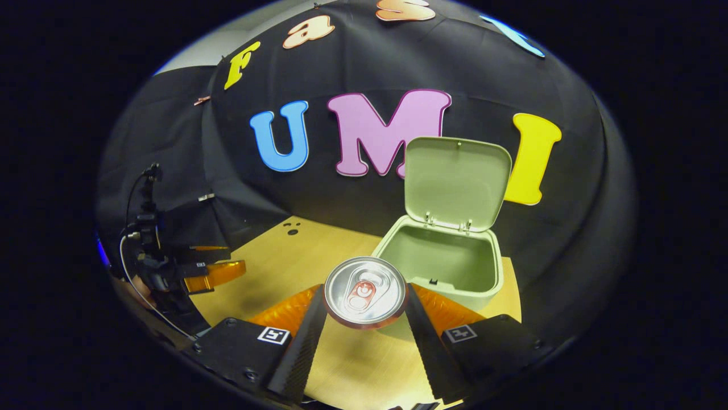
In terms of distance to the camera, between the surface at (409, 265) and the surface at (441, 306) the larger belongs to the surface at (409, 265).
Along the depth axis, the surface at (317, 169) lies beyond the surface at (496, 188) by 36.7 centimetres.
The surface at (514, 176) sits 35.2 centimetres from the camera.
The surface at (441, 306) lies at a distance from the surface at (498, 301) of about 49.6 centimetres.
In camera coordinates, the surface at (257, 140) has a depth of 59.5 centimetres.
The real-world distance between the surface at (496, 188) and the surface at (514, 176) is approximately 20.4 centimetres.
